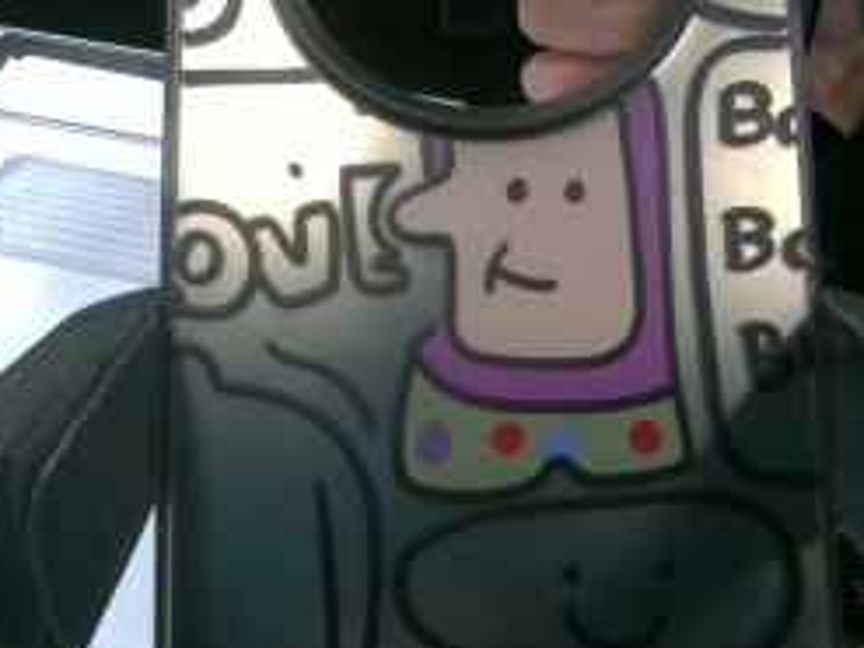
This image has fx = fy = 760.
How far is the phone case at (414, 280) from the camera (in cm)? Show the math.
Actual span ≈ 6.8 cm
Endpoints: (173, 280), (813, 280)
Span in the image = 813 − 173 = 640 px
Depth = focal length × actual span ÷ span in the image = 760 × 6.8 ÷ 640 = 8.1 cm
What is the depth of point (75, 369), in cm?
7.3
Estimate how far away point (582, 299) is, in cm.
8.0
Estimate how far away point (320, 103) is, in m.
0.082
